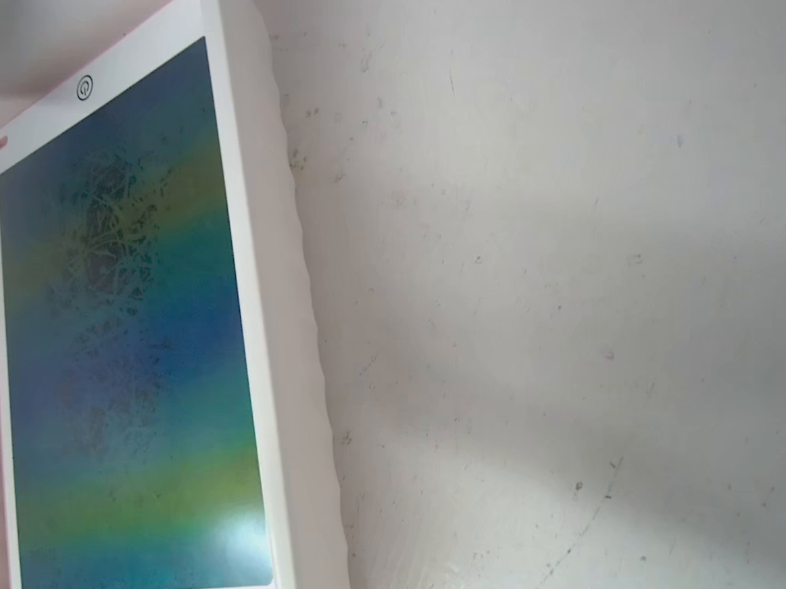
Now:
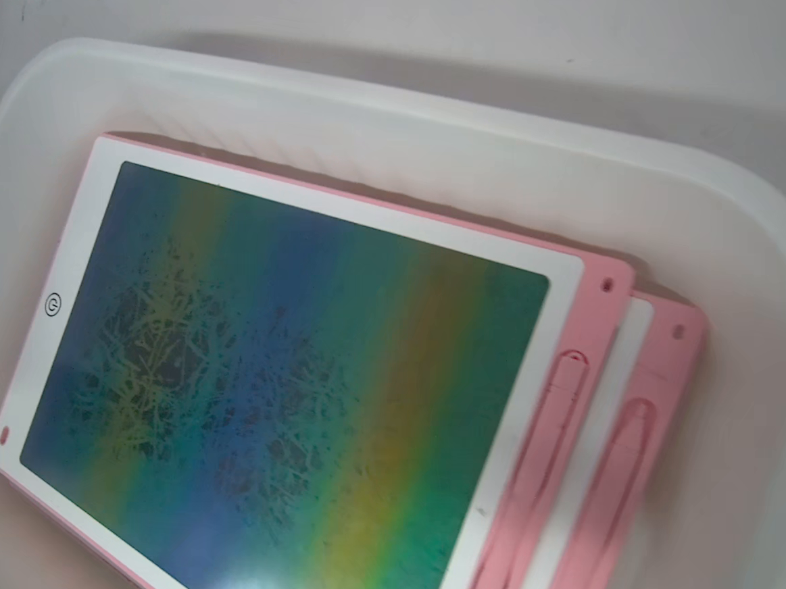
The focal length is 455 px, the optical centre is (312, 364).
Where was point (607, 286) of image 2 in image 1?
moved
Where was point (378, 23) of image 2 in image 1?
out of view
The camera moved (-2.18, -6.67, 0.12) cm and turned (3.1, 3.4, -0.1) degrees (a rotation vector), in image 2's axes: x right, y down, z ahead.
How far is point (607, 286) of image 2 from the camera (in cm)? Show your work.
Match in image 1: it moved, so can't triangulate
Depth ≈ 15.2 cm
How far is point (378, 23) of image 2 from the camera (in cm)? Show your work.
Match in image 1: out of view, so can't triangulate
Depth ≈ 23.9 cm
